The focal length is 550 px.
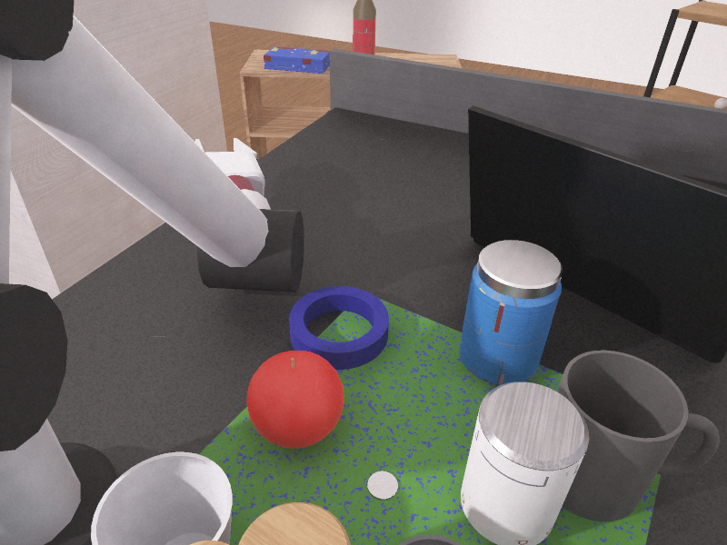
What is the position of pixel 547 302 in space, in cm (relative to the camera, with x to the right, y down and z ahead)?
(16.1, 2.6, 48.0)

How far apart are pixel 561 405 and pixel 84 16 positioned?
4.673 feet

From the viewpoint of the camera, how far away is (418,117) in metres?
1.076

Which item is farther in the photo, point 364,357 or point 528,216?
point 528,216

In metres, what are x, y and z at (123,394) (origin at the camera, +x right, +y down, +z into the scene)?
(-0.231, 0.117, 0.525)

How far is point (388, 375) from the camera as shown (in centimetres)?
55.1

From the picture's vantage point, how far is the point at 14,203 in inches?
52.31

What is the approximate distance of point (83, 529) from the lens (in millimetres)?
384

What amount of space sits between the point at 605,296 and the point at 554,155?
182 millimetres

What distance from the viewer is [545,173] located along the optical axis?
579 mm

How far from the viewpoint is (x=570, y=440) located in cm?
36.2

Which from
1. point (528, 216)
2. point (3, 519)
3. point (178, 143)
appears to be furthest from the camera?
point (528, 216)

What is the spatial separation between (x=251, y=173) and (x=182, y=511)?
1.367 ft

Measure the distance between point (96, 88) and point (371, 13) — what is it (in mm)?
1271

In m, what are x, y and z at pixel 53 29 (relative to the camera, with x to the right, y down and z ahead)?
(-0.179, -0.140, 0.316)

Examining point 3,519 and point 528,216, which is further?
point 528,216

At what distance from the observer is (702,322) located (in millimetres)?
549

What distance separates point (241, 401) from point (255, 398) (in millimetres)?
81

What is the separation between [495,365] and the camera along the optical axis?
523 millimetres

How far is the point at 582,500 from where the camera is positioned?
42.4 cm

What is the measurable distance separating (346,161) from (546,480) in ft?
2.253

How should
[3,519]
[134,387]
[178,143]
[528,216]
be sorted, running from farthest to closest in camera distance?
[528,216] → [134,387] → [178,143] → [3,519]

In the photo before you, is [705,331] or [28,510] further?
[705,331]
